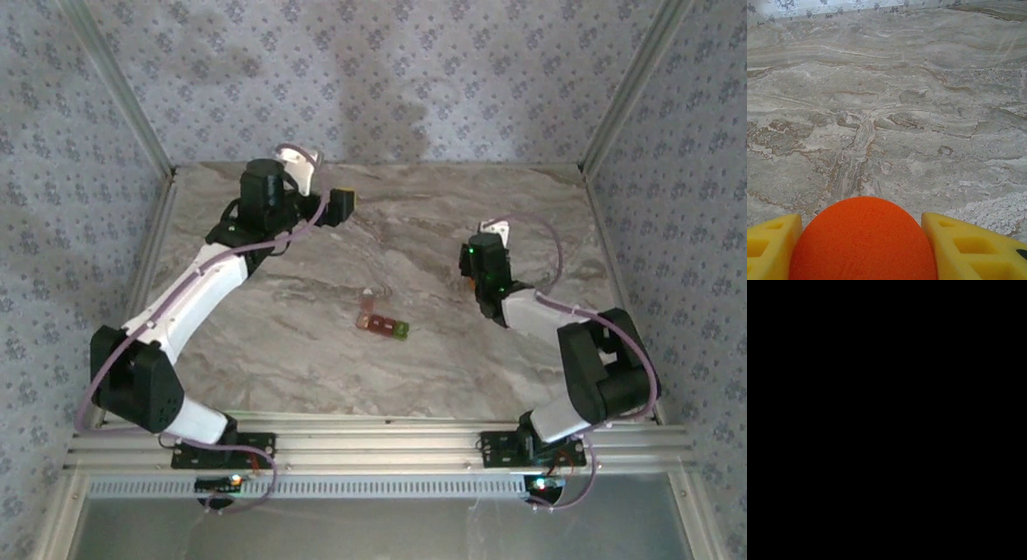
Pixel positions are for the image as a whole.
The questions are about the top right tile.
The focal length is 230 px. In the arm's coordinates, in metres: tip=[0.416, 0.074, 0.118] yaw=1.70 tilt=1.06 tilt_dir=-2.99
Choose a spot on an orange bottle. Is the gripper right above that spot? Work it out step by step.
Orange bottle: pixel (863, 241)
Going straight down, the gripper lands at: (860, 226)
Error right in the picture ≈ 0.002 m
Error up in the picture ≈ -0.009 m
Picture right, in the arm's axes = (cos(yaw), sin(yaw)) = (cos(1.70), sin(1.70)) = (-0.129, 0.992)
Picture up, in the arm's axes = (-sin(yaw), cos(yaw)) = (-0.992, -0.129)
Move = error right · picture right + error up · picture up = 0.002 · (-0.129, 0.992) + (-0.009) · (-0.992, -0.129) = (0.009, 0.003) m
Goal = tip + move = (0.416, 0.074) + (0.009, 0.003) = (0.425, 0.077) m
Length of the move = √(0.009² + 0.003²) = 0.009 m
Lined up (within 0.02 m)? 0.009 < 0.02, so yes
